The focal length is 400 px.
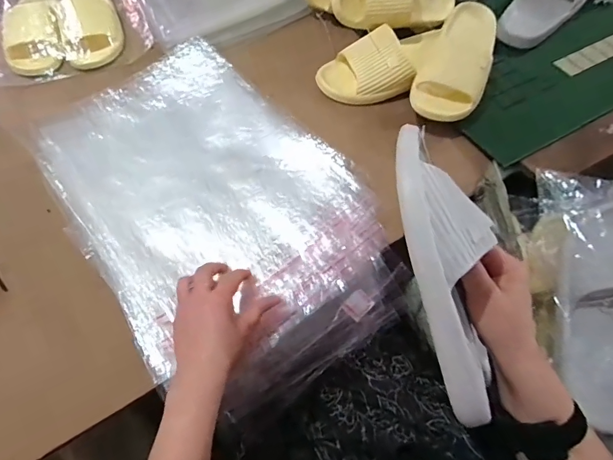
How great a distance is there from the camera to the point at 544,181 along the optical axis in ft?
1.759

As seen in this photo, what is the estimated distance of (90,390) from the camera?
0.640 metres

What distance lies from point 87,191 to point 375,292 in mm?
415

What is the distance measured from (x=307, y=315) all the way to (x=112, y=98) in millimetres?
463

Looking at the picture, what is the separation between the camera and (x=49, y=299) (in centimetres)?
63.4

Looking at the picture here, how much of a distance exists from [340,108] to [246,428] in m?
0.501

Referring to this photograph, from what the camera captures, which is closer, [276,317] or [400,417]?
[276,317]

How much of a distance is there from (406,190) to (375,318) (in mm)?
237

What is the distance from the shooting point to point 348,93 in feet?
2.213

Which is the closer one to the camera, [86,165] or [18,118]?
[86,165]

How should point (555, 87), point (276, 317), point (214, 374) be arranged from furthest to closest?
point (555, 87), point (276, 317), point (214, 374)

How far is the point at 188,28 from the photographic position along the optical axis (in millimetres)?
731

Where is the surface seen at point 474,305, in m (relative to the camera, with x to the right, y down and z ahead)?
(0.162, 0.073, 0.401)

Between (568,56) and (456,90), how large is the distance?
0.314 m

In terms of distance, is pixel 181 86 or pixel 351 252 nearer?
pixel 351 252

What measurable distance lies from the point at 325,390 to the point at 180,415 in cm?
25.7

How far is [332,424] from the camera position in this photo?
0.550 metres

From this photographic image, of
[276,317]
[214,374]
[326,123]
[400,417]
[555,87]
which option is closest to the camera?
[214,374]

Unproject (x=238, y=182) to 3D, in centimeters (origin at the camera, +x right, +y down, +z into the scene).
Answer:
(-9.9, -6.9, 57.9)

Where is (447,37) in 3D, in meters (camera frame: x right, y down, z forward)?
(0.226, -0.310, 0.665)

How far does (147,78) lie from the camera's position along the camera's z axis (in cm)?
65.2

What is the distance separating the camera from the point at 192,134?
609mm

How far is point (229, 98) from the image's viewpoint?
636 millimetres
